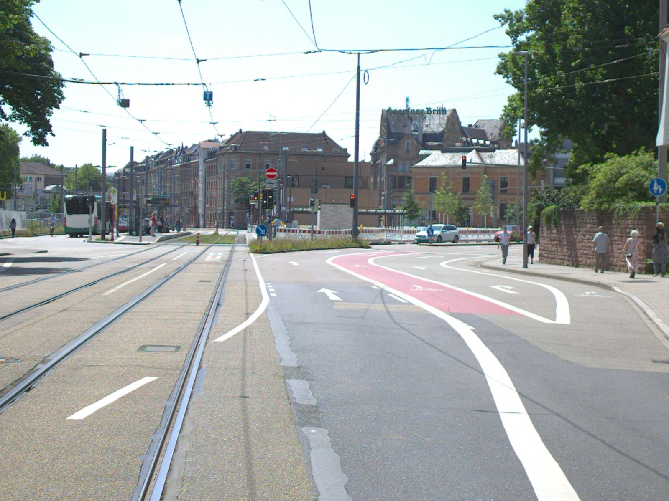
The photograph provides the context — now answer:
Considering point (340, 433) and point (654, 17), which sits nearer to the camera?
point (340, 433)

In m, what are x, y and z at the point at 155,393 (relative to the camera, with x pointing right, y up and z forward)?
(-1.53, -1.21, 12.26)

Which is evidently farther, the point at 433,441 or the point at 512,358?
the point at 512,358

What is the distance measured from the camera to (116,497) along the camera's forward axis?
25.5 feet

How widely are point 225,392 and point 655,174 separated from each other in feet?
140

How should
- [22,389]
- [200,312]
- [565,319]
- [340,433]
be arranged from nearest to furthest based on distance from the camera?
1. [340,433]
2. [22,389]
3. [200,312]
4. [565,319]

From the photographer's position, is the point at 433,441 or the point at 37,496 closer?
the point at 37,496

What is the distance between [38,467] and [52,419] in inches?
80.7

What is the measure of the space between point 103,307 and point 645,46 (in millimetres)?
40323

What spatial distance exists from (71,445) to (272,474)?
161 cm

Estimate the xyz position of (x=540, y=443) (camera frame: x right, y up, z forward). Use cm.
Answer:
(156, -145, 1086)

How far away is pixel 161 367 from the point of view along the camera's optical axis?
14.3 m

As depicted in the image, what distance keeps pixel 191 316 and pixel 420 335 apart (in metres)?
3.61

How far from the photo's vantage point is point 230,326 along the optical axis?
2004 cm

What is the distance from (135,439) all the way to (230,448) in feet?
2.46

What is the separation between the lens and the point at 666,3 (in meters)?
58.9

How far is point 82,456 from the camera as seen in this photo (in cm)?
902

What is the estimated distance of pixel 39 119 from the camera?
62446 millimetres

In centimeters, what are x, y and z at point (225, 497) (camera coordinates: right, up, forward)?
(-61, -136, 796)

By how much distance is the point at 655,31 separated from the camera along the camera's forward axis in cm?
5877

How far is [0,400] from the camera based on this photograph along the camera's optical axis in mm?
11617

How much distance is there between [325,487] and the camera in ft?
27.2

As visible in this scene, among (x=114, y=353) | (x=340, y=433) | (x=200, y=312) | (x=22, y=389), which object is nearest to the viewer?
(x=340, y=433)
